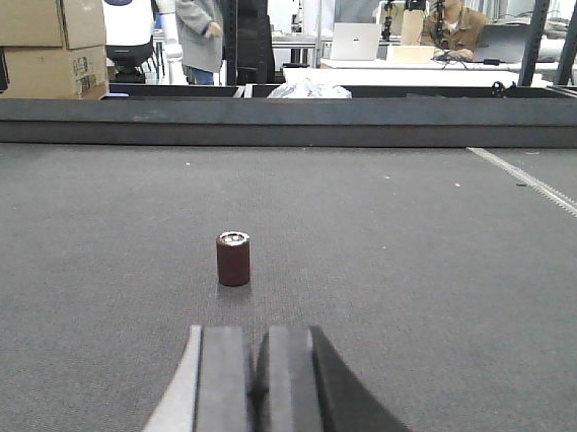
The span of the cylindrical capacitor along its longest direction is 4.8 centimeters.
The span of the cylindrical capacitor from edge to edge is 2.8 centimeters.
